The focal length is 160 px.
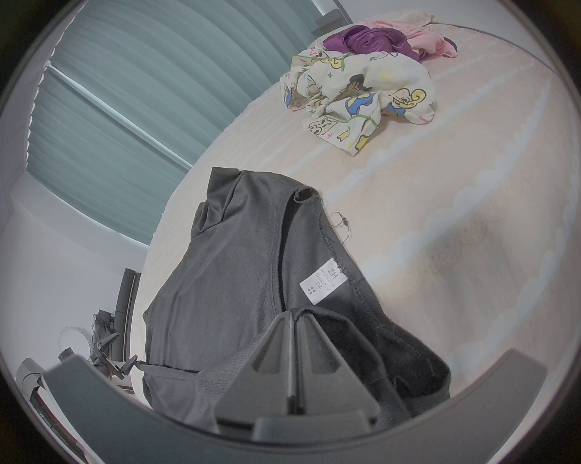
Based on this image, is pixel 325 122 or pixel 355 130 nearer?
pixel 355 130

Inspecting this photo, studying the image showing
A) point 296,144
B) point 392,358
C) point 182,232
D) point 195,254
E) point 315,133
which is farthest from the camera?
point 182,232

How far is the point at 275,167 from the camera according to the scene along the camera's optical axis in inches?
8.75

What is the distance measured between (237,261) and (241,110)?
1442 mm

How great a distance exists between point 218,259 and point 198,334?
0.104 m

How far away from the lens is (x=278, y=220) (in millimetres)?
151

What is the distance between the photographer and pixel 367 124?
4.75 inches

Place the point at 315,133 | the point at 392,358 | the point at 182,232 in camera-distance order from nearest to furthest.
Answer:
the point at 392,358, the point at 315,133, the point at 182,232

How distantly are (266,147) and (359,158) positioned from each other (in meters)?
0.202

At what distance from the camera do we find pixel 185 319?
0.195 m

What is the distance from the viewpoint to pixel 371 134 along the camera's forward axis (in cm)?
14.0

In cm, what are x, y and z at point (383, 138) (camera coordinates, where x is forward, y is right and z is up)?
(13.0, 9.5, 9.5)

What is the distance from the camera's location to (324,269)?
114mm

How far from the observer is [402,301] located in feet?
0.252

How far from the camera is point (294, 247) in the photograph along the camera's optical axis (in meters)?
0.137

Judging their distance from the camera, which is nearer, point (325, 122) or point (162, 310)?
point (325, 122)

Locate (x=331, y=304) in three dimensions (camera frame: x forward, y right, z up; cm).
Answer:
(9.9, 2.8, -4.9)

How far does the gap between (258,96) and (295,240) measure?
57.61 inches

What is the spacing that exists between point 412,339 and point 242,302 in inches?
5.49

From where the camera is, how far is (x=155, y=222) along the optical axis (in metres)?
1.674

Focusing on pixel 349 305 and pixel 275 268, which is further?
pixel 275 268

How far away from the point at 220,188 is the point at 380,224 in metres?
0.256

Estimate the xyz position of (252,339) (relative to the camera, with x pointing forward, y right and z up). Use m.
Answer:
(0.119, -0.033, -0.094)
